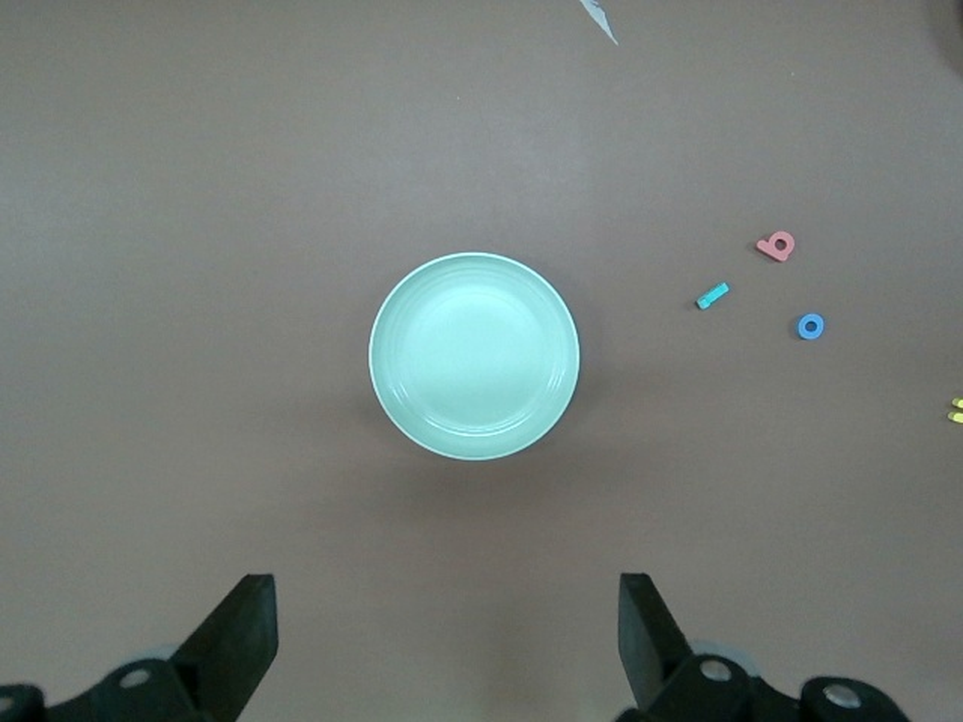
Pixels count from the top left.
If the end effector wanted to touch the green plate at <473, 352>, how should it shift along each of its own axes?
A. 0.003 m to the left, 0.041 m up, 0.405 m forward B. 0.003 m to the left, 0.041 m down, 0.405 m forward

A.

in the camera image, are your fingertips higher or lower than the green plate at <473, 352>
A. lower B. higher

A.

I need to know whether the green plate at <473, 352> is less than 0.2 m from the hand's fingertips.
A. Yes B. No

B.

